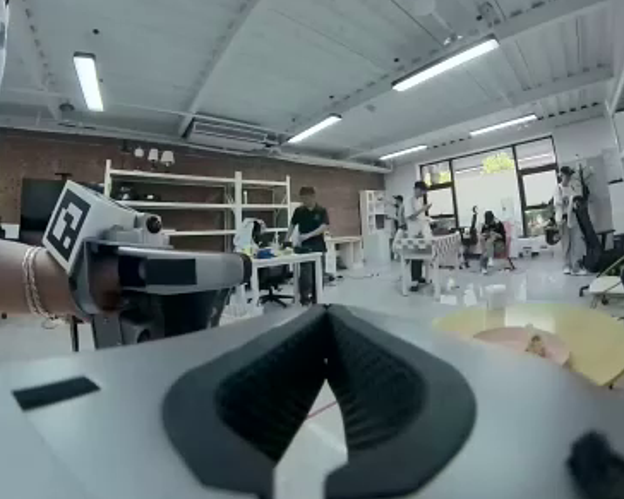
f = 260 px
Operator: What distance is pixel column 486, row 227 from the camera at? Tell me briefly.
Robot: Close to 4.13 m.
Operator: What distance is pixel column 136, row 90 from the camera at? Tell me briefly.
Robot: Close to 2.65 m.
Operator: What distance is pixel column 520, row 333 from the camera at? Tell me briefly.
Robot: Close to 0.60 m.
Operator: What distance is pixel column 139, row 95 from the camera at? Tell me briefly.
Robot: Close to 2.79 m.
Operator: What distance is pixel column 285, row 83 from the camera at? Tell me briefly.
Robot: Close to 2.86 m.
Operator: What distance is pixel column 162, row 81 from the camera at? Tell me briefly.
Robot: Close to 2.55 m.
